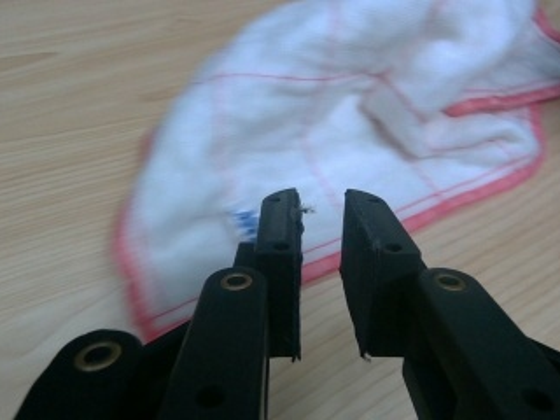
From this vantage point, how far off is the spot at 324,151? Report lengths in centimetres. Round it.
18 cm
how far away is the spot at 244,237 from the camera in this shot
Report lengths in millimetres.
157 mm
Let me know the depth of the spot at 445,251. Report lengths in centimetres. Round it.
16 cm
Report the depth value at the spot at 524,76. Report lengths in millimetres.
225 mm
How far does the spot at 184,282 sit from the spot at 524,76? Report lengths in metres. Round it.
0.23 m
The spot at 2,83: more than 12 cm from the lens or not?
yes
